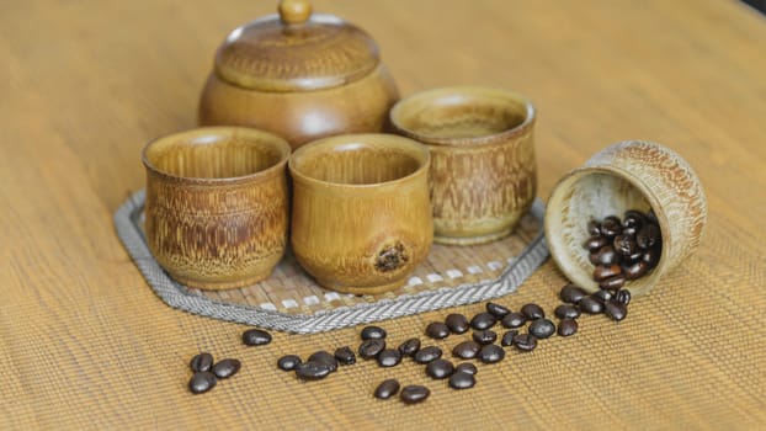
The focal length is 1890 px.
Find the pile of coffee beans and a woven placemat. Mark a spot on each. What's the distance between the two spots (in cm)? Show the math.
Pile of coffee beans: at (623, 248), depth ≈ 74.9 cm
Woven placemat: at (347, 309), depth ≈ 74.1 cm
Difference in the image plane ≈ 11.2 cm
Depth difference = 74.9 − 74.1 = 0.8 cm
Distance = √(difference in the image plane² + depth difference²) = √(11.2² + 0.8²) = 11.2 cm
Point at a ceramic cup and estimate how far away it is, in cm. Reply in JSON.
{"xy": [217, 205], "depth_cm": 73.3}
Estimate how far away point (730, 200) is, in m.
0.82
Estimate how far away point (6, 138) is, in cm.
90.4
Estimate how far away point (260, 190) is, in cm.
73.8
